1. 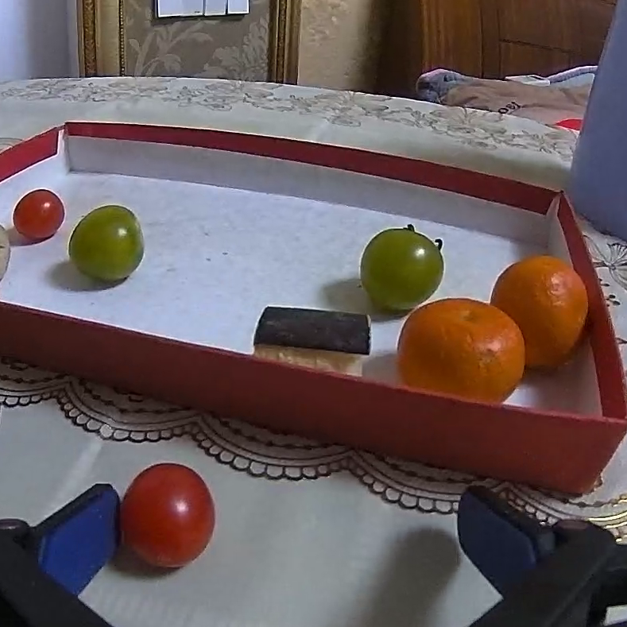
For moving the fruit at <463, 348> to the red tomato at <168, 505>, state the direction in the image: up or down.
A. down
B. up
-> A
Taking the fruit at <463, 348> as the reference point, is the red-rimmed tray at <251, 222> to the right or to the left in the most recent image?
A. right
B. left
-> B
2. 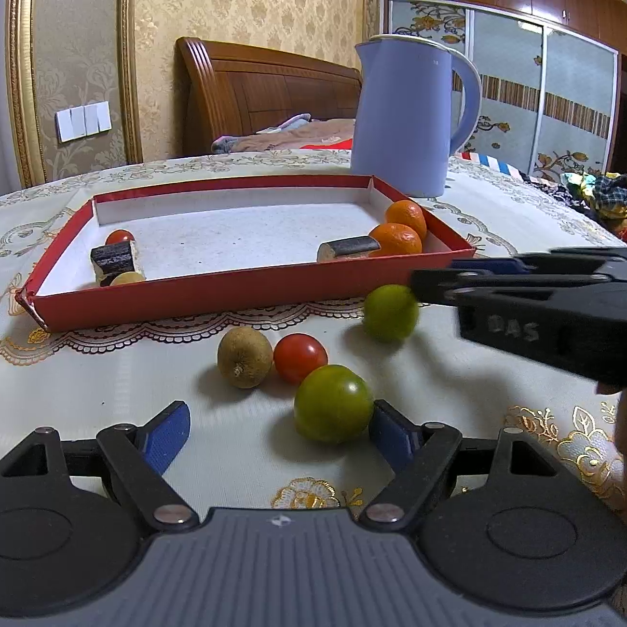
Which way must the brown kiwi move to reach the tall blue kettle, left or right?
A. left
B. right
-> B
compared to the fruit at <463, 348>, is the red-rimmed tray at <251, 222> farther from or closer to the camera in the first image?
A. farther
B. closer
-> A
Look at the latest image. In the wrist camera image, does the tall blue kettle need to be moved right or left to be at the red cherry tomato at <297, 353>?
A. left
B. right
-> A
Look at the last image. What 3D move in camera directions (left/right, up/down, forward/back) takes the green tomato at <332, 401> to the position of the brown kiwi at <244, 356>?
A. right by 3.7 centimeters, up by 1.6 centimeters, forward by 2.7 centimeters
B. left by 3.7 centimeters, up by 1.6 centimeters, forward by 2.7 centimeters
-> B
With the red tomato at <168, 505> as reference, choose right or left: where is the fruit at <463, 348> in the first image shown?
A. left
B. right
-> B
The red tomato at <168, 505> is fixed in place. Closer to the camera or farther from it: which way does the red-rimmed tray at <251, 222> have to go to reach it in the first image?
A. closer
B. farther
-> A
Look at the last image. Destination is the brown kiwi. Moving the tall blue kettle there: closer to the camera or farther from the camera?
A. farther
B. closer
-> B
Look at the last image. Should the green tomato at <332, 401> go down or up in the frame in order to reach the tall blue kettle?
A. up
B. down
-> A
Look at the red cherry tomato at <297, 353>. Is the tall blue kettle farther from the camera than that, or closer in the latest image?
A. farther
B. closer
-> A
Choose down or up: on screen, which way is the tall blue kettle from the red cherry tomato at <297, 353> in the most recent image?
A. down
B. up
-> B
